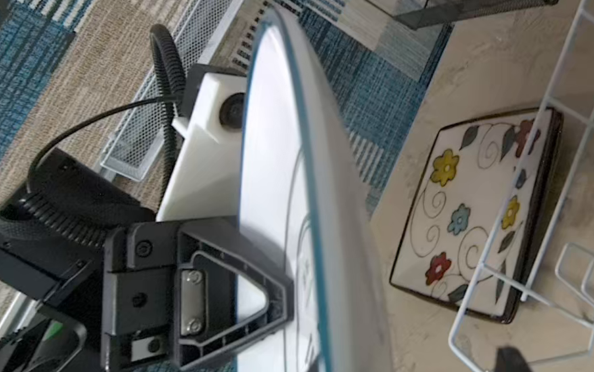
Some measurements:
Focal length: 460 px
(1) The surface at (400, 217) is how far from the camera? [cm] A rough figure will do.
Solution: about 71 cm
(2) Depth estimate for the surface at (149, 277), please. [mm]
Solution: about 259 mm
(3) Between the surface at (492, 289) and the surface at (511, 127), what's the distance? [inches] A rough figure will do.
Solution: about 7 in
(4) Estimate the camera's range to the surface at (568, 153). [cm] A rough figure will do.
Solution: about 43 cm
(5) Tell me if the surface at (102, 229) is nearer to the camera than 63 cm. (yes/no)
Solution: yes
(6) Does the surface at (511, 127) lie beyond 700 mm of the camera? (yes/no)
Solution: no
